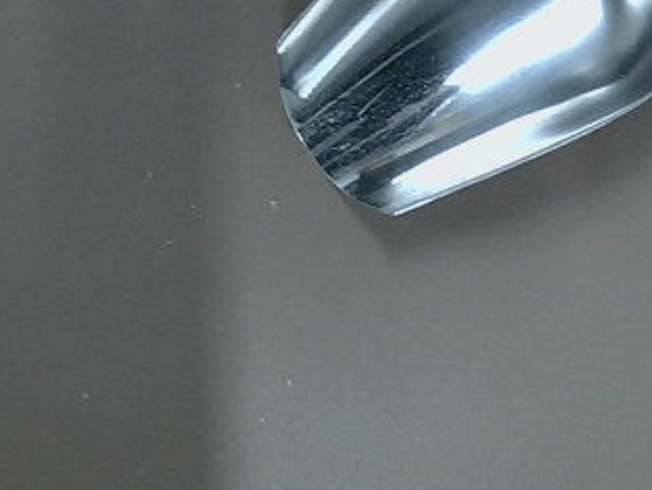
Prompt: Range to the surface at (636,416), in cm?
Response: 33.5cm

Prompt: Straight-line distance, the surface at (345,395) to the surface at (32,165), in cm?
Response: 13.4cm

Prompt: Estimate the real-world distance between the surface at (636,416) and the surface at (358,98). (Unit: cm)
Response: 14.9cm

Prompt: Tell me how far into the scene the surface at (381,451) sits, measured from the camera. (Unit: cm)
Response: 34.1cm

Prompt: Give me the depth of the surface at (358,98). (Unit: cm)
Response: 32.1cm

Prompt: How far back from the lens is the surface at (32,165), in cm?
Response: 34.2cm

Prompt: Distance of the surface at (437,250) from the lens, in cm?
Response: 33.5cm

